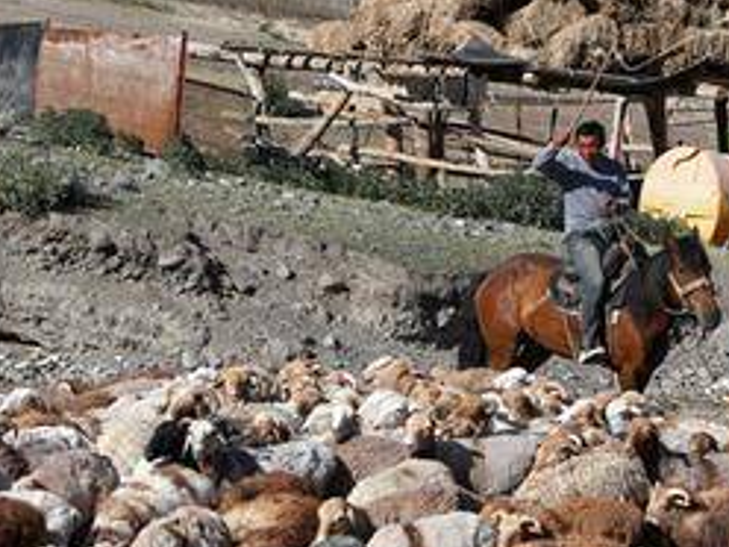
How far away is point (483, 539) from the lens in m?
14.2

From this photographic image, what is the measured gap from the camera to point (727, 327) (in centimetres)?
2428

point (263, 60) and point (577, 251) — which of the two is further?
point (263, 60)

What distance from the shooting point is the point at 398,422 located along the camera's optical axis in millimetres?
17494

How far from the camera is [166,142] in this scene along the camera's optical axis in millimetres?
29579

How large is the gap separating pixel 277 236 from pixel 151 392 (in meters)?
6.97

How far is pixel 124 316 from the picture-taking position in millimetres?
23260

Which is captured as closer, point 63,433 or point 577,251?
point 63,433

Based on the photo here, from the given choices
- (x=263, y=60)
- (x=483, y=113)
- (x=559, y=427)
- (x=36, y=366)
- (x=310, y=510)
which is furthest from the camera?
(x=483, y=113)

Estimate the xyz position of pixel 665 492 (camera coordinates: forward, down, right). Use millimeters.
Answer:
(15588, 1167, 1605)

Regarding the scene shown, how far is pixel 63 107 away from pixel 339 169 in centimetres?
294

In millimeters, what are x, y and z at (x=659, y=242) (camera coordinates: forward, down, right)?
(21598, -228, 2180)

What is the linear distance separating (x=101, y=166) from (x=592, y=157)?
7706 mm

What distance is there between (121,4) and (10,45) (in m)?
17.8

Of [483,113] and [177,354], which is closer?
[177,354]

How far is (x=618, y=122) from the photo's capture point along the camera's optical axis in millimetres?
29477

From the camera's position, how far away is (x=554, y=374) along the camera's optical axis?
23021mm

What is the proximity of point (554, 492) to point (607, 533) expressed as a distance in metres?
1.16

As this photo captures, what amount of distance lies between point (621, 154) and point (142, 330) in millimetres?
8664

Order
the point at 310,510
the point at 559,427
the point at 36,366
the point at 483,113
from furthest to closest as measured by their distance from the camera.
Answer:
1. the point at 483,113
2. the point at 36,366
3. the point at 559,427
4. the point at 310,510

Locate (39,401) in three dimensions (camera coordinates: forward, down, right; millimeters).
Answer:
(17711, 767, -1947)

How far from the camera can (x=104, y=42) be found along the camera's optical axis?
99.3ft

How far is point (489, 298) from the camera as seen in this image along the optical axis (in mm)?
21434
